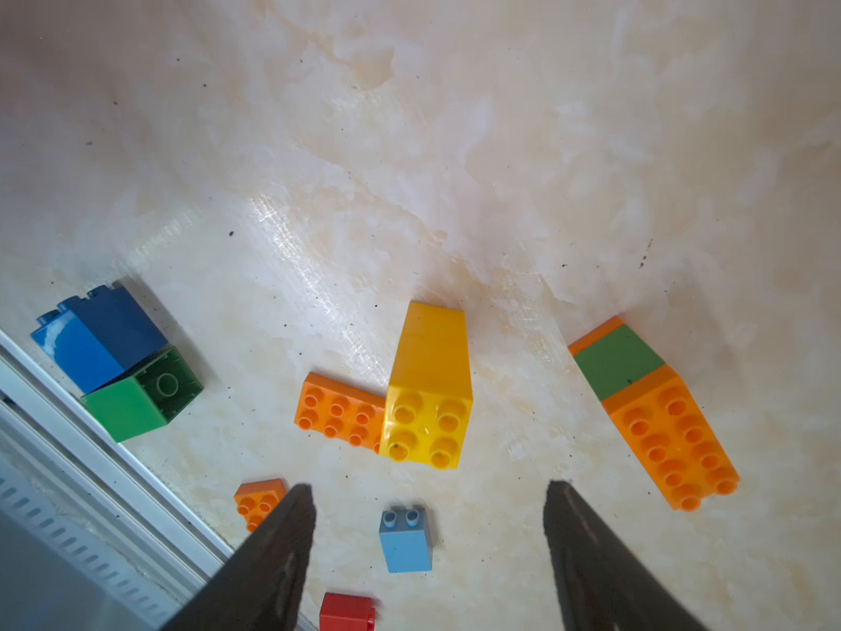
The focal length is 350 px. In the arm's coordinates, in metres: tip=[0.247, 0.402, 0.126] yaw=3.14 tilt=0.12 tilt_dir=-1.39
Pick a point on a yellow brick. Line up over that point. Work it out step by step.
Yellow brick: at (429, 401)
Going straight down, the gripper lands at: (430, 414)
Gap right in the image ≈ -0.001 m
Gap up in the image ≈ 0.005 m
Image right, in the arm's axes = (cos(yaw), sin(yaw)) = (cos(3.14), sin(3.14)) = (-1.000, 0.002)
Image up, in the arm's axes = (-sin(yaw), cos(yaw)) = (-0.002, -1.000)
Move = gap right * image right + gap up * image up = -0.001 * (-1.000, 0.002) + 0.005 * (-0.002, -1.000) = (0.001, -0.005) m
New position = tip + move = (0.247, 0.402) + (0.001, -0.005) = (0.248, 0.397) m
Length of the move = sqrt(0.001^2 + (-0.005)^2) = 0.005 m
Lined up to begin with (within 0.02 m)? 0.005 < 0.02, so yes
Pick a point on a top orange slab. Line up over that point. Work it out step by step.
Top orange slab: at (614, 323)
Going straight down, the gripper lands at: (430, 414)
Gap right in the image ≈ 0.100 m
Gap up in the image ≈ 0.006 m
Image right, in the arm's axes = (cos(yaw), sin(yaw)) = (cos(3.14), sin(3.14)) = (-1.000, 0.002)
Image up, in the arm's axes = (-sin(yaw), cos(yaw)) = (-0.002, -1.000)
Move = gap right * image right + gap up * image up = 0.100 * (-1.000, 0.002) + 0.006 * (-0.002, -1.000) = (-0.100, -0.006) m
New position = tip + move = (0.247, 0.402) + (-0.100, -0.006) = (0.147, 0.396) m
Length of the move = sqrt((-0.100)^2 + (-0.006)^2) = 0.100 m
Lined up to begin with (within 0.02 m)? 0.100 >= 0.02, so no
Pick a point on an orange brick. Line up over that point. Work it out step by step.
Orange brick: at (653, 410)
Going straight down, the gripper lands at: (430, 414)
Gap right in the image ≈ 0.094 m
Gap up in the image ≈ -0.010 m
Image right, in the arm's axes = (cos(yaw), sin(yaw)) = (cos(3.14), sin(3.14)) = (-1.000, 0.002)
Image up, in the arm's axes = (-sin(yaw), cos(yaw)) = (-0.002, -1.000)
Move = gap right * image right + gap up * image up = 0.094 * (-1.000, 0.002) + (-0.010) * (-0.002, -1.000) = (-0.094, 0.010) m
New position = tip + move = (0.247, 0.402) + (-0.094, 0.010) = (0.153, 0.412) m
Length of the move = sqrt((-0.094)^2 + 0.010^2) = 0.095 m
Lined up to begin with (within 0.02 m)? 0.095 >= 0.02, so no
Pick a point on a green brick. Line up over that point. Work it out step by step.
Green brick: at (137, 404)
Going straight down, the gripper lands at: (430, 414)
Gap right in the image ≈ -0.162 m
Gap up in the image ≈ -0.034 m (measured in the arm's xy plane; from this camera angle, the point appears above the landing spot)
Image right, in the arm's axes = (cos(yaw), sin(yaw)) = (cos(3.14), sin(3.14)) = (-1.000, 0.002)
Image up, in the arm's axes = (-sin(yaw), cos(yaw)) = (-0.002, -1.000)
Move = gap right * image right + gap up * image up = -0.162 * (-1.000, 0.002) + (-0.034) * (-0.002, -1.000) = (0.162, 0.034) m
New position = tip + move = (0.247, 0.402) + (0.162, 0.034) = (0.409, 0.436) m
Length of the move = sqrt(0.162^2 + 0.034^2) = 0.166 m
Lined up to begin with (within 0.02 m)? 0.166 >= 0.02, so no
